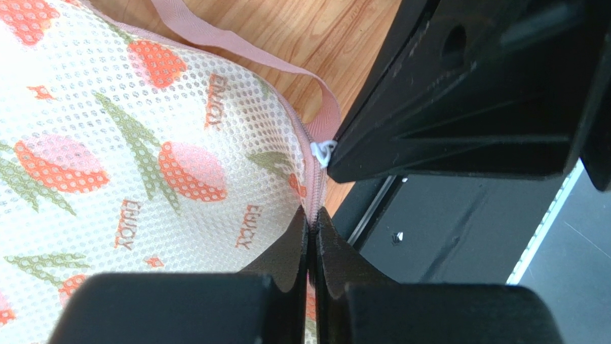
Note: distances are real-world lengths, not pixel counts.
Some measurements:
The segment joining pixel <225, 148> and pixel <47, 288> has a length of 3.6 inches.
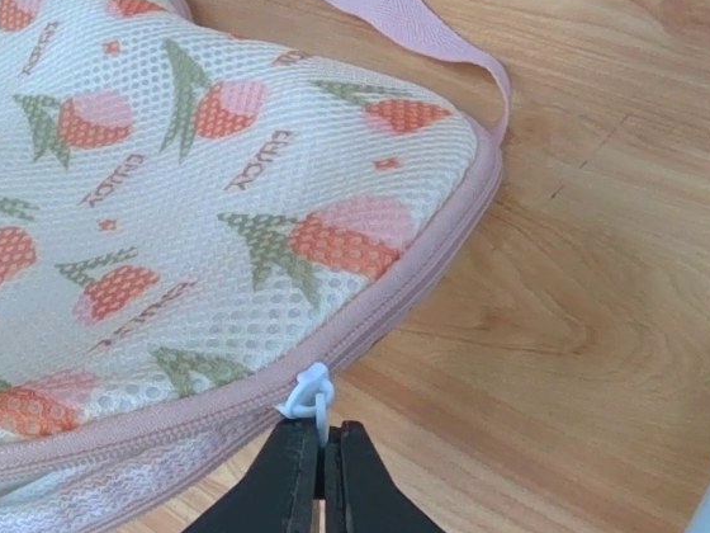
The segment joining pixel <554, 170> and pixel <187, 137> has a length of 4.2 inches.
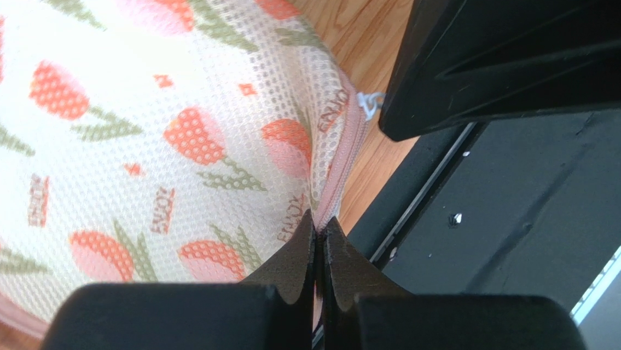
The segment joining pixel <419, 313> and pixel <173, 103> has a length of 5.9 inches.
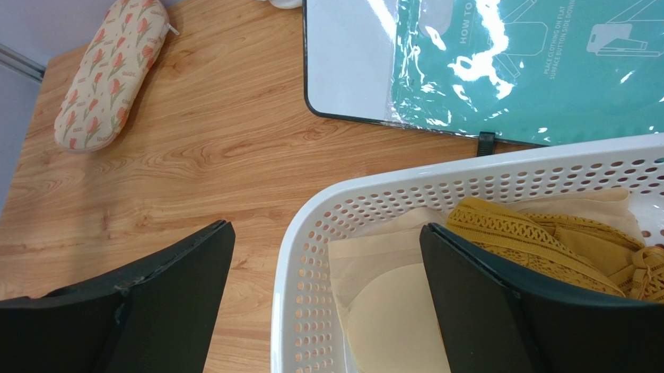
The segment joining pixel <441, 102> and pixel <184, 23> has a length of 20.2 inches.
